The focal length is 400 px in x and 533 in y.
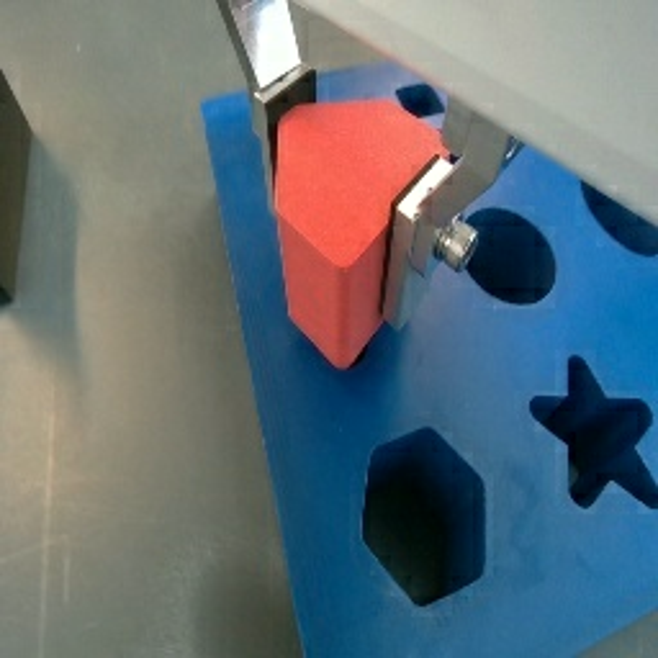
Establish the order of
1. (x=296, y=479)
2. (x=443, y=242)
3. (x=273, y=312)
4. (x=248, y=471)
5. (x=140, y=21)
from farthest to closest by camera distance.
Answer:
(x=140, y=21)
(x=248, y=471)
(x=273, y=312)
(x=296, y=479)
(x=443, y=242)

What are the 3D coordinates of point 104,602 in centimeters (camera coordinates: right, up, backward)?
(-8.5, -8.1, -15.6)

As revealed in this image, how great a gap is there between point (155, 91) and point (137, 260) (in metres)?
0.124

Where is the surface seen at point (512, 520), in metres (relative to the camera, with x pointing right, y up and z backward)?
(0.061, -0.046, -0.127)

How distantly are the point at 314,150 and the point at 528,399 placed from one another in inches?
3.99

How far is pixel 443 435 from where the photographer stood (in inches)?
5.47

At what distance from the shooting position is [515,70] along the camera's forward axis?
66 millimetres

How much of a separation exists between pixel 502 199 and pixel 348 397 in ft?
0.365

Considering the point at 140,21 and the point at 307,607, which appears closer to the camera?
the point at 307,607

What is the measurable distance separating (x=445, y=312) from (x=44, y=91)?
0.309m

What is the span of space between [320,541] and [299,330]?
0.058 metres

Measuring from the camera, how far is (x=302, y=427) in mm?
137

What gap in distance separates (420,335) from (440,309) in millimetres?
14

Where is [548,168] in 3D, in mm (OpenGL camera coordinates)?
(116, 61, -202)

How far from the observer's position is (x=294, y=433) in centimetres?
13.7

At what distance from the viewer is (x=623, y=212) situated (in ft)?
0.673

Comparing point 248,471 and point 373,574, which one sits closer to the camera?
point 373,574

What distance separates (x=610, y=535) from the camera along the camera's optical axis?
12.7 cm

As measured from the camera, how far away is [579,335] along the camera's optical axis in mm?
159

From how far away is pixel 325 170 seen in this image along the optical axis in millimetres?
117

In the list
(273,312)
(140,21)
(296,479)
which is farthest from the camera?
(140,21)

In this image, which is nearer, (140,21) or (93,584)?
(93,584)

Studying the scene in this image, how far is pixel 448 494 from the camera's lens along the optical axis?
0.508ft
